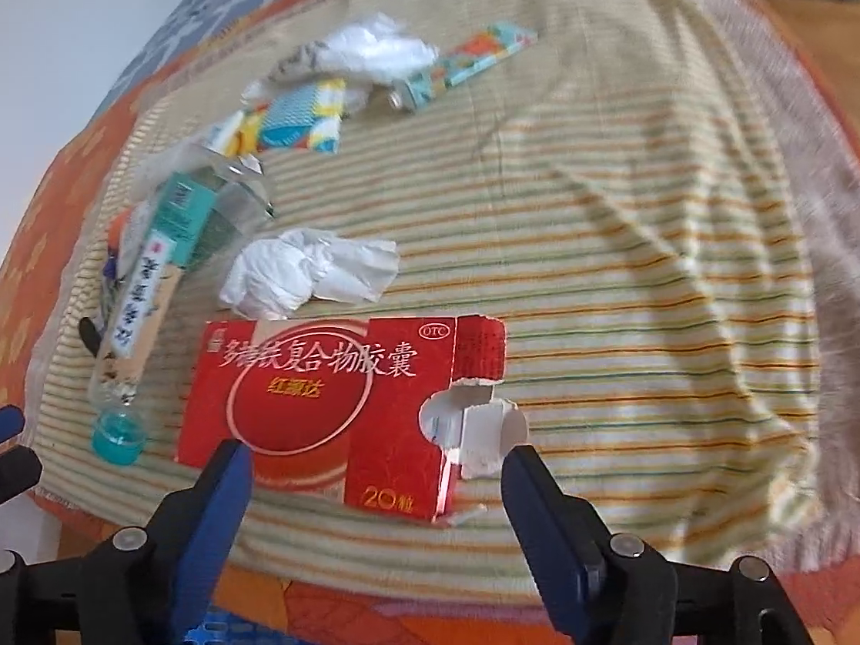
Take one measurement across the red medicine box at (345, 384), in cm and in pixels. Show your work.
Actual size ~ 7.0 cm
Edges: (323, 493), (359, 320)
Apparent size = sqrt((359 - 323)**2 + (493 - 320)**2) = 177 px
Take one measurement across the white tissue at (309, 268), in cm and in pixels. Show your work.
Actual size ~ 8.8 cm
Edges: (223, 286), (396, 252)
Apparent size = sqrt((396 - 223)**2 + (286 - 252)**2) = 176 px
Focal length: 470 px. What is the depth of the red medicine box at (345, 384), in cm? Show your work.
Distance = focal length * actual size / apparent size = 470 * 7.0 / 177 = 18.6 cm
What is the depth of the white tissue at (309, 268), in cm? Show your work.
Distance = focal length * actual size / apparent size = 470 * 8.8 / 176 = 23.5 cm
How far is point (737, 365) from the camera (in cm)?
13.2
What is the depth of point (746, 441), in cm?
12.4
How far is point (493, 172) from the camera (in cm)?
22.5
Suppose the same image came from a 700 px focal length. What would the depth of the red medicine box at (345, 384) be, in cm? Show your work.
Distance = focal length * actual size / apparent size = 700 * 7.0 / 177 = 27.7 cm
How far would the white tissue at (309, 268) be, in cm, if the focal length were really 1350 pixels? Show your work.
Distance = focal length * actual size / apparent size = 1350 * 8.8 / 176 = 67.5 cm
